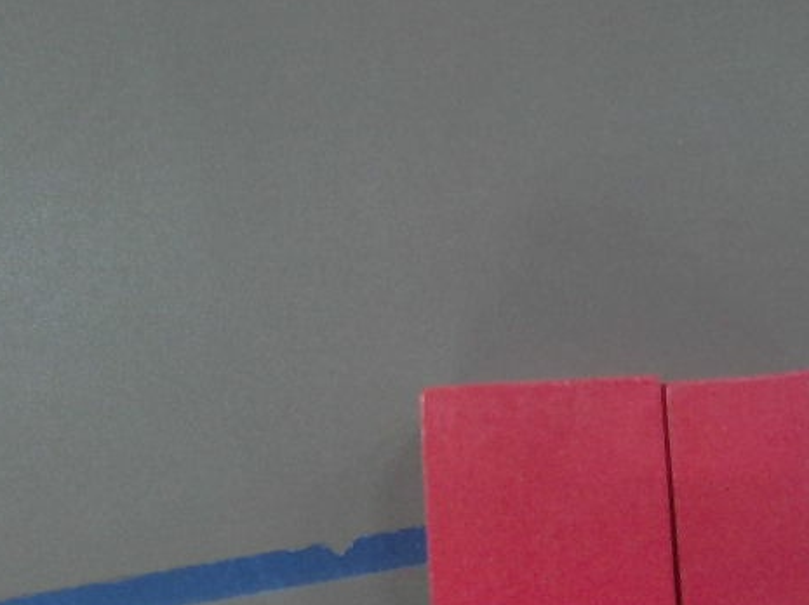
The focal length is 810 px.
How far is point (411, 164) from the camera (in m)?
0.215
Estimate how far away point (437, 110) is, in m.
0.215
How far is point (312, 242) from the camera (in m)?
0.213
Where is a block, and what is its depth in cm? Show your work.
Position in the image: (547, 473)
Endpoints: (427, 515), (669, 502)
Span in pixels = √((669 − 427)² + (515 − 502)²) = 242 px
True span ≈ 4.8 cm
Distance = focal length × true span ÷ span in pixels = 810 × 4.8 ÷ 242 = 16.1 cm
